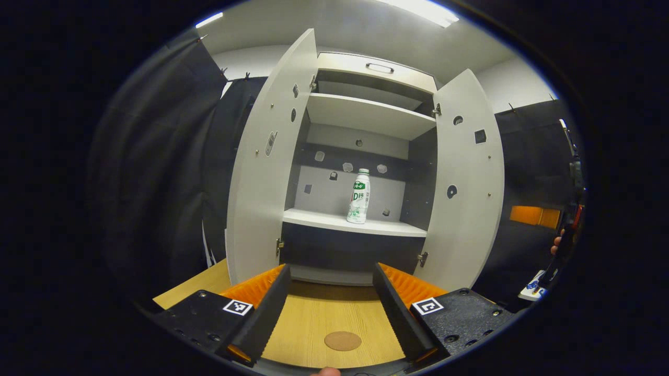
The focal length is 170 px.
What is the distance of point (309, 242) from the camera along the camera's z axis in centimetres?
69.6

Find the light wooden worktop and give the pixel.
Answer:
(313, 318)

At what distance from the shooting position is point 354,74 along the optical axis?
1.610ft

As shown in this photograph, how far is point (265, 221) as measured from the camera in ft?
1.131

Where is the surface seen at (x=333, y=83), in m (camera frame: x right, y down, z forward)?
(0.004, -0.522, 0.581)

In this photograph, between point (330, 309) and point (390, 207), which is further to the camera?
point (390, 207)

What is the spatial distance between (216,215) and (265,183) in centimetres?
82.8

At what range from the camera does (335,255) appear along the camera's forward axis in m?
0.696

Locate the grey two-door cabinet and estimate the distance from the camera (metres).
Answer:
[365, 112], 0.559 metres

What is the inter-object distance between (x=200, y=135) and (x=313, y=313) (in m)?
1.141

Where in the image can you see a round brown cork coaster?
(343, 341)

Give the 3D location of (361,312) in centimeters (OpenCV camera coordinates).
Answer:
(9.7, 46.9, 42.0)

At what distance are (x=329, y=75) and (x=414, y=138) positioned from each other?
19.92 inches

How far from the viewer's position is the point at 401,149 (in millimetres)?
763

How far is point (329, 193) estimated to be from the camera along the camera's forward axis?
0.770m

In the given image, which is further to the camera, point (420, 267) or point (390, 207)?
point (390, 207)

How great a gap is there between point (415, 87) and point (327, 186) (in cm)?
63.1

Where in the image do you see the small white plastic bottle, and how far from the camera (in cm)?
(359, 196), 55.7 cm

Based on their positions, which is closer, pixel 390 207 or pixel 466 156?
pixel 466 156

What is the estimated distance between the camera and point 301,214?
1.903 ft

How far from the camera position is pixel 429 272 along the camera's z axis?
0.405 m
